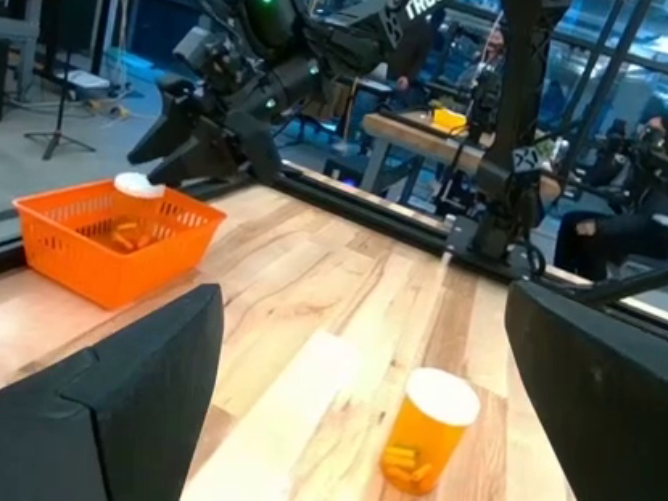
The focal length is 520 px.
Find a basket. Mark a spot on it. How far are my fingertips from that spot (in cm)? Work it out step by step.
Where the fingertips would meet: pixel (370, 307), depth ~ 11.0 cm
Basket: pixel (123, 274), depth ~ 37.9 cm
Forward = object depth - fingertip depth = 37.9 - 11.0 = 26.9 cm
Right of the fingertips ~ -15.5 cm
Down from the fingertips ~ 2.3 cm
Distance = sqrt(forward**2 + right**2 + down**2) = sqrt(26.9**2 + (-15.5)**2 + 2.3**2) = 31.1 cm
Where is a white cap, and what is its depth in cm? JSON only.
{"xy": [134, 186], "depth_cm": 46.9}
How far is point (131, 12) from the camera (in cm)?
387.9
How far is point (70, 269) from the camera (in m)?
0.390
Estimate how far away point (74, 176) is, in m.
2.658
